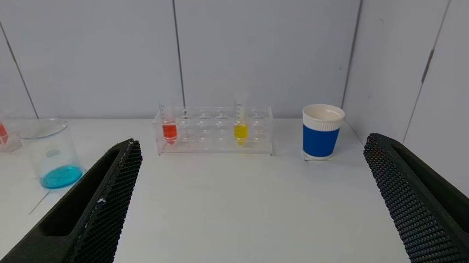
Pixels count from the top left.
Input: If the test tube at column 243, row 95 is pushed straight away from the cup, which way does the test tube slide in the image, left or right? Format: JSON
Output: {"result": "left"}
Input: A crop window starts centred on the image; to move it farther from the cup, should it slide left or right? Format: JSON
Output: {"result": "left"}
